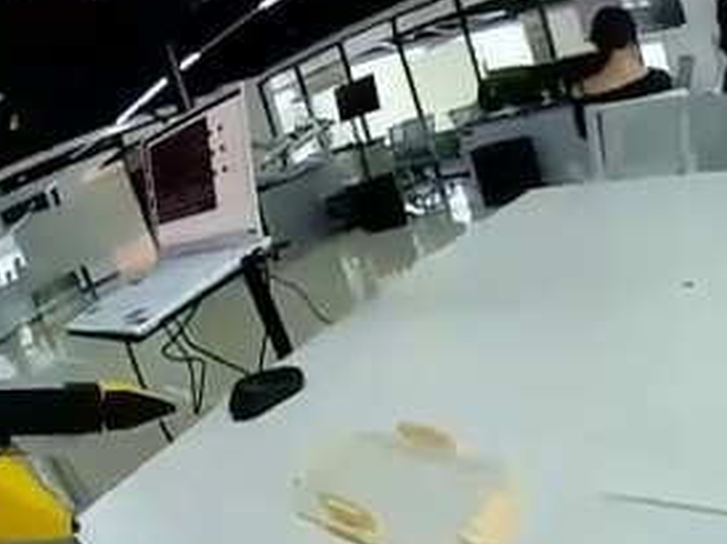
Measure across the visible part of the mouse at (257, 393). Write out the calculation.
Physical size ≈ 9.9 cm
Edges: (228, 408), (302, 371)
Size in the image = √((302 − 228)² + (408 − 371)²) = 83 px
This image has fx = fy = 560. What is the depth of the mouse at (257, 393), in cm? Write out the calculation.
Distance = focal length × physical size / size in the image = 560 × 9.9 / 83 = 66.8 cm
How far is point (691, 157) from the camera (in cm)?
122.9
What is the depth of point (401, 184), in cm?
552.1
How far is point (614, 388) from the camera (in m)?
0.471
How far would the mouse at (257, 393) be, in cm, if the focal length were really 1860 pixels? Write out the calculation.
Distance = focal length × physical size / size in the image = 1860 × 9.9 / 83 = 221.9 cm
